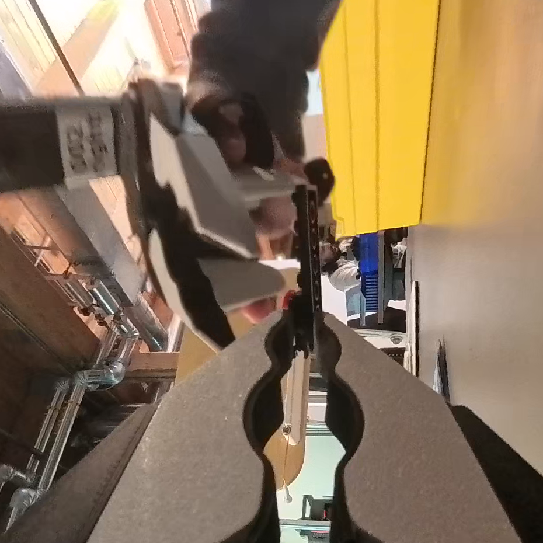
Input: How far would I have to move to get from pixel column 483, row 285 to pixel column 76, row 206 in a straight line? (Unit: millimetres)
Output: Around 3211 mm, point to point.
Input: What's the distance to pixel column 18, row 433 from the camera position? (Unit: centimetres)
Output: Maybe 342.2 cm.
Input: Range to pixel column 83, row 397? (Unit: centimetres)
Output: Around 377.2 cm.
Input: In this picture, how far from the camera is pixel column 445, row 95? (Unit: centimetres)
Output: 39.7 cm from the camera.
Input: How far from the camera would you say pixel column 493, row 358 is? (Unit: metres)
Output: Pixel column 493, row 358 sits about 0.194 m away.
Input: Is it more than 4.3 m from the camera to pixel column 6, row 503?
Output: No
